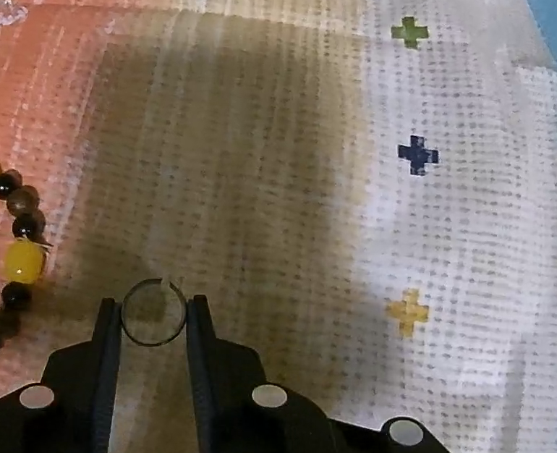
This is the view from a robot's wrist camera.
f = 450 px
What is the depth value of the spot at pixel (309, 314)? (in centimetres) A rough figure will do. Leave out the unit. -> 14
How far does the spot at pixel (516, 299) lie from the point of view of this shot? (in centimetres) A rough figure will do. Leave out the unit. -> 15
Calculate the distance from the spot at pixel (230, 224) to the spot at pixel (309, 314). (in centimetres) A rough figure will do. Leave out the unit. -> 4
